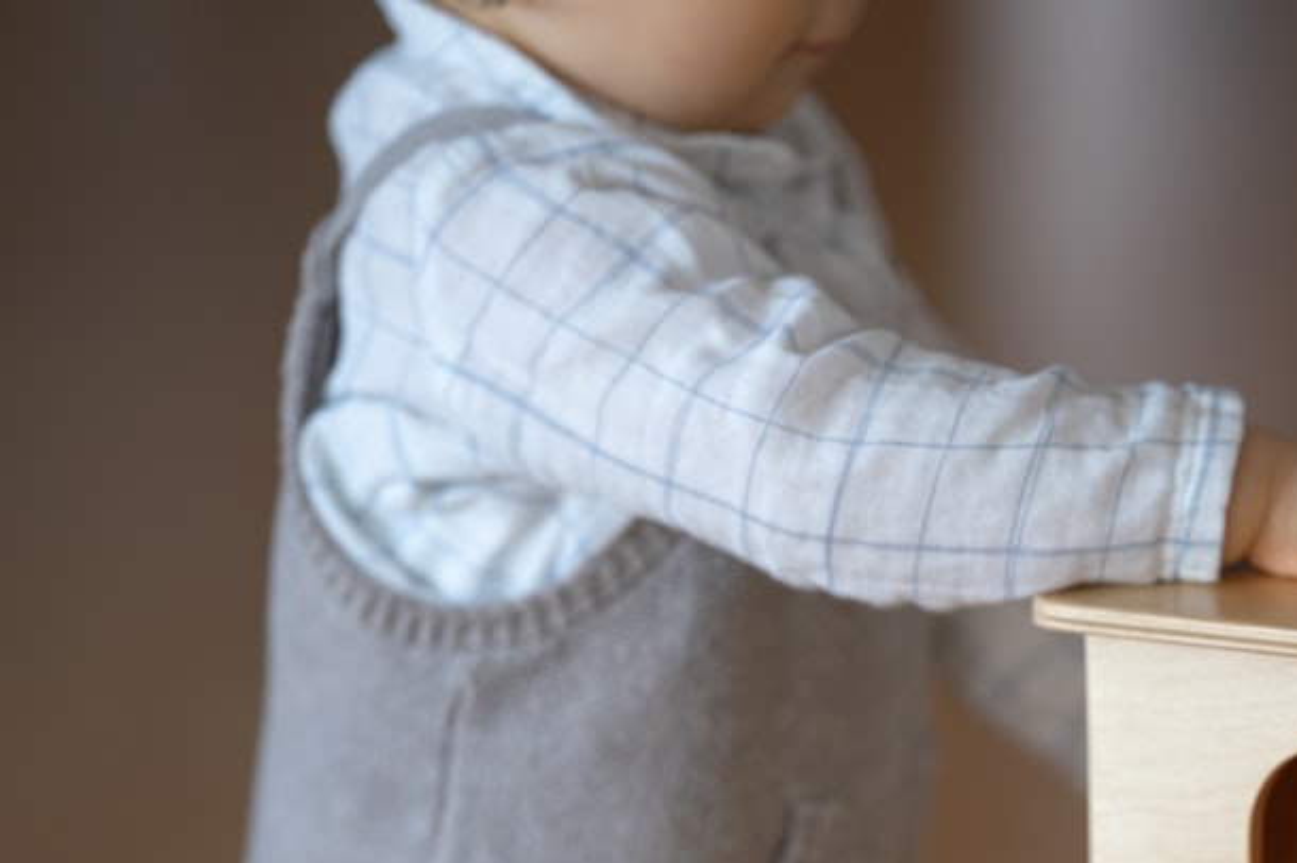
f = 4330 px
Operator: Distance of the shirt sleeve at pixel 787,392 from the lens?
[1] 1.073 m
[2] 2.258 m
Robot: 1
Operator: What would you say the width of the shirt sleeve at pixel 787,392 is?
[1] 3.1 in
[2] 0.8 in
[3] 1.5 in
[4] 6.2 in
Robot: 1
